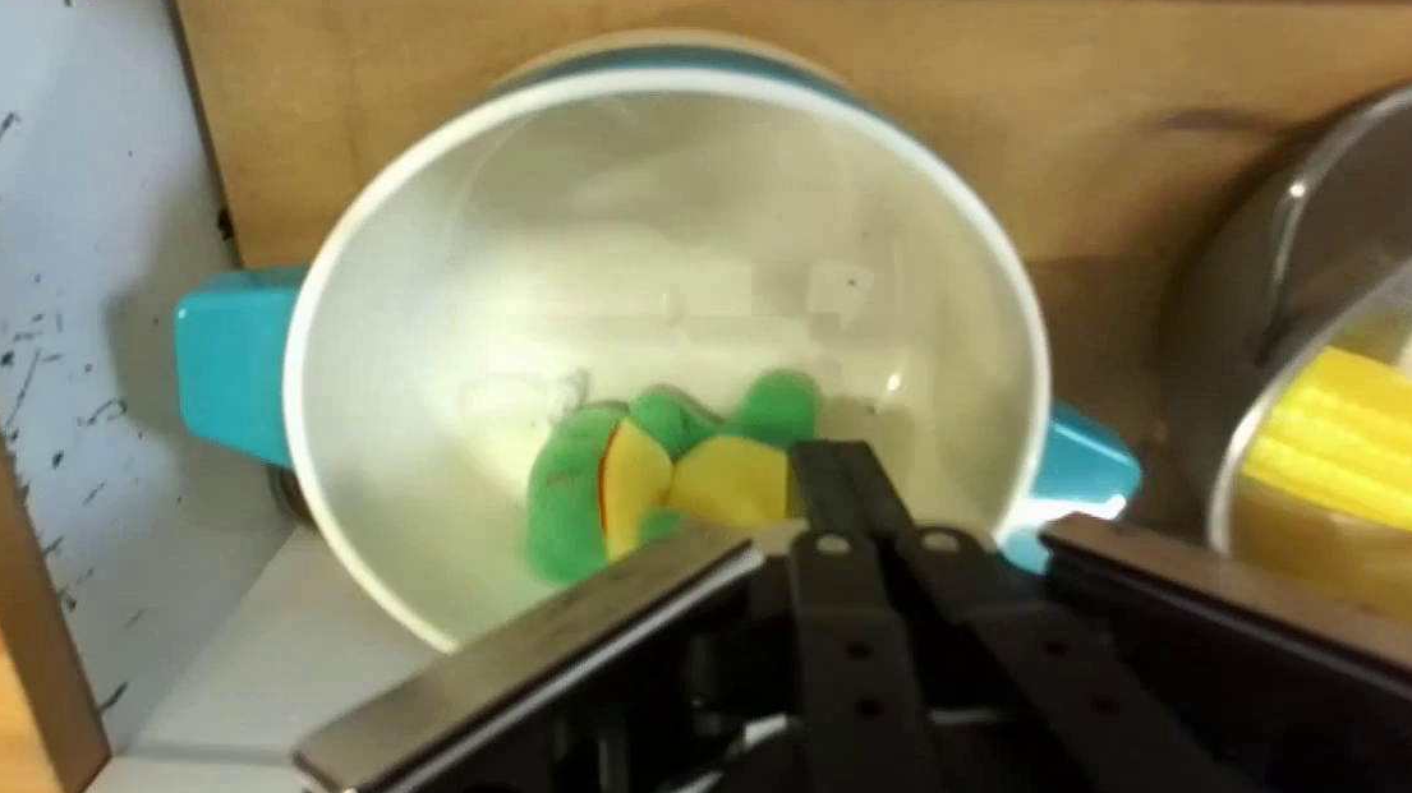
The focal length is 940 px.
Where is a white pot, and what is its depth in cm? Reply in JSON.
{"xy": [652, 241], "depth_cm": 19.3}
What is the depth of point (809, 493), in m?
0.146
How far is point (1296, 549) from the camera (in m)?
0.195
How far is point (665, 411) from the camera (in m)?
0.200
